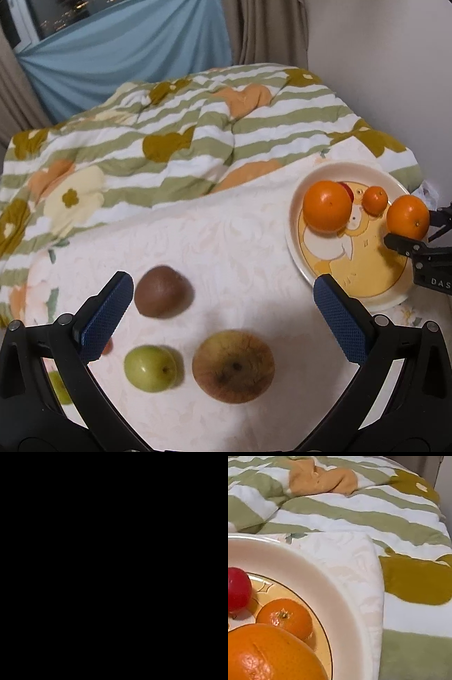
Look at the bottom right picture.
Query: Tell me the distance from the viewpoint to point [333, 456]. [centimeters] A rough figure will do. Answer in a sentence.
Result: The estimated depth of point [333, 456] from the camera is 92 cm.
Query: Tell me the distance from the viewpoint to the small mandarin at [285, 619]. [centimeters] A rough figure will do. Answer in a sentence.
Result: The estimated depth of the small mandarin at [285, 619] from the camera is 14 cm.
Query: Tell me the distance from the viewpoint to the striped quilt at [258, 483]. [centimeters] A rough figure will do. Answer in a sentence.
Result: The estimated depth of the striped quilt at [258, 483] from the camera is 58 cm.
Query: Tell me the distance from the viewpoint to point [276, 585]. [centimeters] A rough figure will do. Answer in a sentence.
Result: The estimated depth of point [276, 585] from the camera is 19 cm.
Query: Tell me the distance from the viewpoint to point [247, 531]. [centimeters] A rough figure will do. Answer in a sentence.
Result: The estimated depth of point [247, 531] from the camera is 51 cm.
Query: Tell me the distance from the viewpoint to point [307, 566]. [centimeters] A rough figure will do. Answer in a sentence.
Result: The estimated depth of point [307, 566] from the camera is 18 cm.
